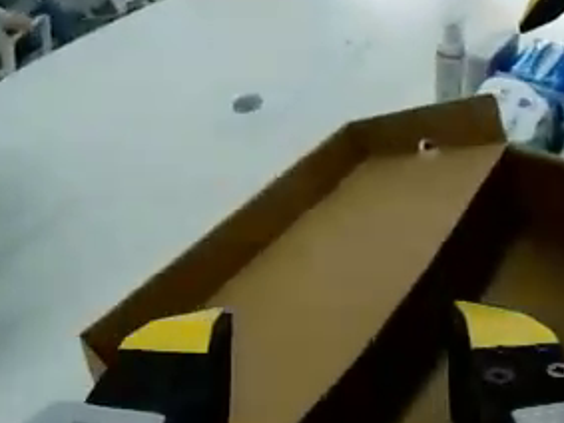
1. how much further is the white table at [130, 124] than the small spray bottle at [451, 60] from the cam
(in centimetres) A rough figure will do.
Approximately 15 cm.
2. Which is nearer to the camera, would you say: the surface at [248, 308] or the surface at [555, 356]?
The surface at [555, 356].
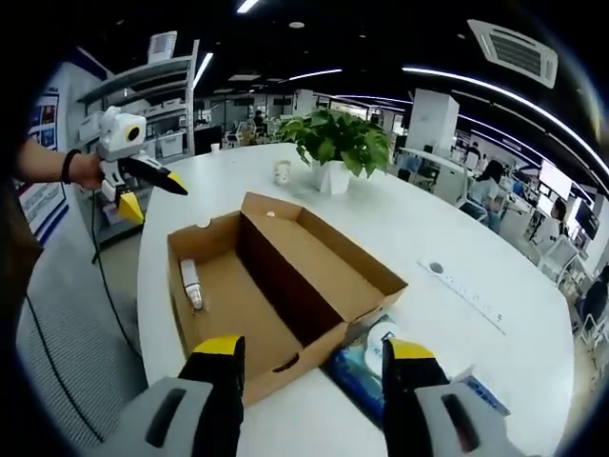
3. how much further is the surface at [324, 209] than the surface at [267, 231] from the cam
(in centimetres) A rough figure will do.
Approximately 24 cm.
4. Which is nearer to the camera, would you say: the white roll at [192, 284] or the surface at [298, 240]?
The white roll at [192, 284].
